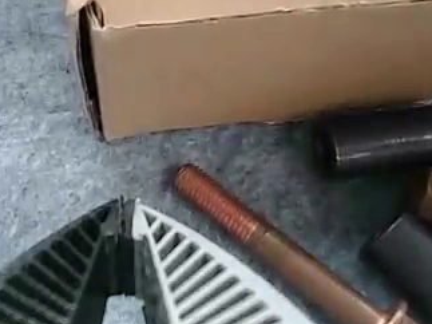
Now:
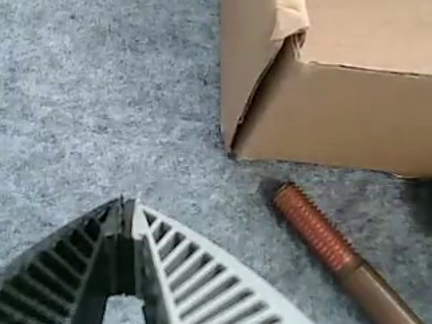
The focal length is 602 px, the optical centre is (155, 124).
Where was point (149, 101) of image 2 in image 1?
[13, 101]
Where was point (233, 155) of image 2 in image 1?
[103, 137]
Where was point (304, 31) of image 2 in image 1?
[94, 0]
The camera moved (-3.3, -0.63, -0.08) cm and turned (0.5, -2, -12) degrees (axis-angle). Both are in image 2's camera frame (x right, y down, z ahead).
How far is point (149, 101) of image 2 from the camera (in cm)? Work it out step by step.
In image 1: (13, 101)
Lens distortion: small
Corrected for the turn = (13, 101) rotated by (-0.5, 2, 12) degrees = (42, 80)
Parallax in x = 42 - 149 = -107 px
Pixels from centre = 42 - 155 = -113 px
Depth = (focal length * move right - pixels from centre * move ahead) / parallax = (602 * (-3.3) - (-113) * (-0.08)) / (-107) = (-1986.6 - 9.04) / (-107) = -1995.64 / (-107) = 18.7 cm
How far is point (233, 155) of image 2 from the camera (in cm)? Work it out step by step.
In image 1: (103, 137)
Lens distortion: small
Corrected for the turn = (103, 137) rotated by (-0.5, 2, 12) degrees = (122, 133)
Parallax in x = 122 - 233 = -111 px
Pixels from centre = 122 - 155 = -33 px
Depth = (focal length * move right - pixels from centre * move ahead) / parallax = (602 * (-3.3) - (-33) * (-0.08)) / (-111) = (-1986.6 - 2.64) / (-111) = -1989.24 / (-111) = 17.9 cm
